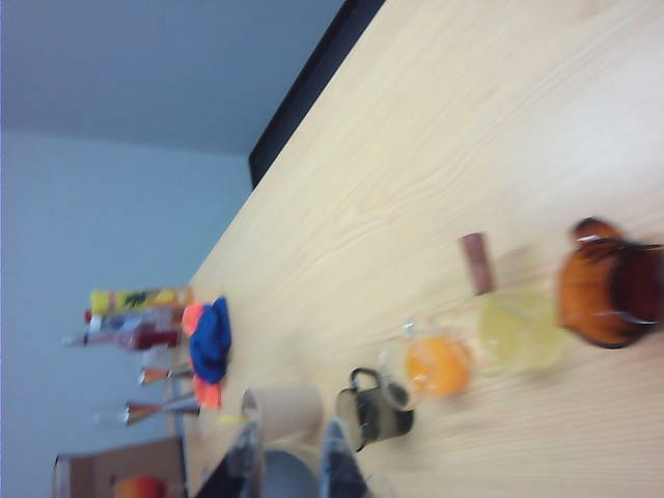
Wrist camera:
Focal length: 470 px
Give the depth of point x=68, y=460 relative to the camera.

It's roughly 1.16 m from the lens.

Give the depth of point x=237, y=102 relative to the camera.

It's roughly 2.50 m from the lens.

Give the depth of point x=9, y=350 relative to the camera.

It's roughly 1.89 m from the lens.

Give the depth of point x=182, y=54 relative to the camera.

It's roughly 2.10 m from the lens.

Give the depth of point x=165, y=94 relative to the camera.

It's roughly 2.31 m from the lens.

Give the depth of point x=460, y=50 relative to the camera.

It's roughly 0.43 m from the lens.

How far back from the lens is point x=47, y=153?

Around 2.32 m.

